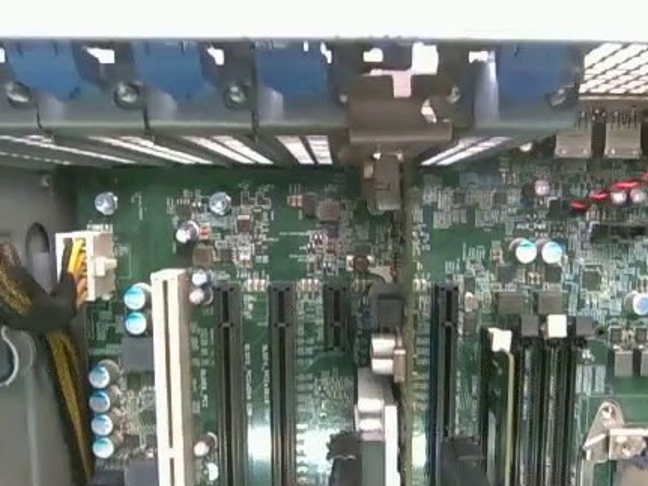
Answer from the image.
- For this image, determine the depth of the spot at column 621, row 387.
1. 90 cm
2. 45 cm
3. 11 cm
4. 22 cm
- 4
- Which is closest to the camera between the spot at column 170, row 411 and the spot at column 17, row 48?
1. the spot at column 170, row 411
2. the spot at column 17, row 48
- 2
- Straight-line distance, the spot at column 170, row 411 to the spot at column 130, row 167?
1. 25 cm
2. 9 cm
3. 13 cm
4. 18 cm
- 2
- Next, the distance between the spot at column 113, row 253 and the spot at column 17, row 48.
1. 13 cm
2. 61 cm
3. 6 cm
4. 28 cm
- 1
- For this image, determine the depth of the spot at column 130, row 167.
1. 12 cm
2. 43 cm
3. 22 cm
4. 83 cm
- 3
